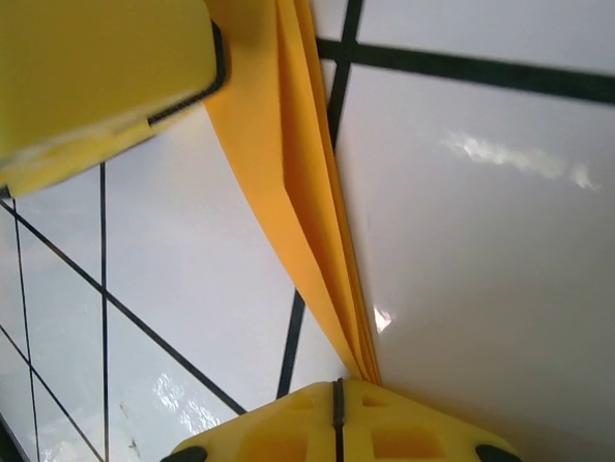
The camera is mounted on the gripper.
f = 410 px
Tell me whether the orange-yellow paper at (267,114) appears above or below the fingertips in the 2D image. Above
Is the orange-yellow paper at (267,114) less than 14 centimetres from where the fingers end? Yes
